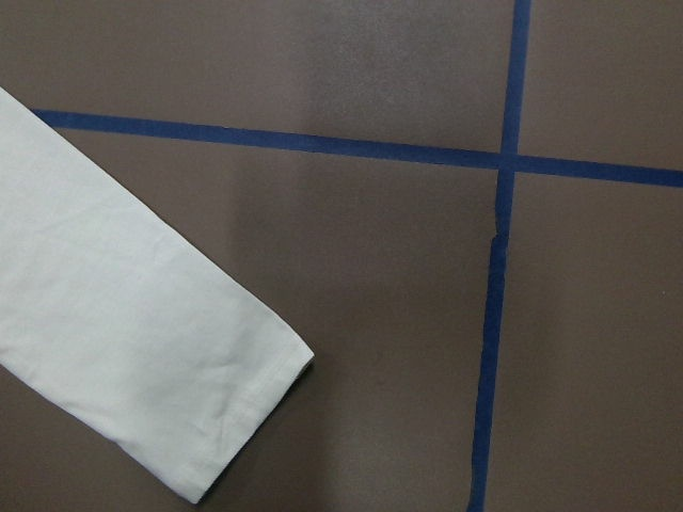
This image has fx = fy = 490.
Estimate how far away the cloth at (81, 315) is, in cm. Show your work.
Physical size ~ 12.6 cm
Opposite edges: (27, 383), (159, 220)
Size in the image = sqrt((159 - 27)**2 + (383 - 220)**2) = 210 px
Depth = focal length * physical size / size in the image = 490 * 12.6 / 210 = 29.4 cm
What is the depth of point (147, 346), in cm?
29.4
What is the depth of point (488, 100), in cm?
29.7
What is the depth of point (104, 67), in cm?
30.1
